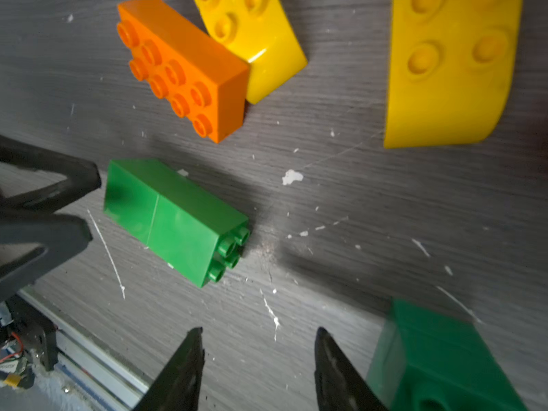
Prompt: Taking depth into account, what's the distance between the surface at (532, 128) and the surface at (73, 55) in meters? Reply in plain English.
Response: Close to 0.261 m.

Prompt: Order the surface at (73, 55) and the surface at (532, 128) by distance to the camera: which is closest? Reply in plain English.
Response: The nearer one is the surface at (532, 128).

Prompt: At what distance from the camera does the surface at (521, 210) appear in meters? Reply in plain English.
Response: 0.090 m or so.

Prompt: Tell me if the surface at (68, 26) is farther away than the surface at (377, 153). Yes or no?
Response: yes

Prompt: What is the depth value of the surface at (473, 294) in meters? Reply in plain English.
Response: Somewhere near 0.100 m.

